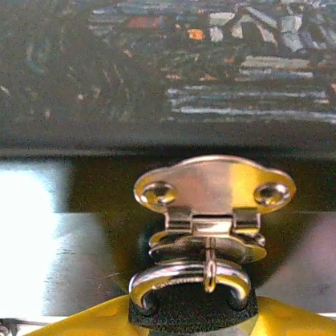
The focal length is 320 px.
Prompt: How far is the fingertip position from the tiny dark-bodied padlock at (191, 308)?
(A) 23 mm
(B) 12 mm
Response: A

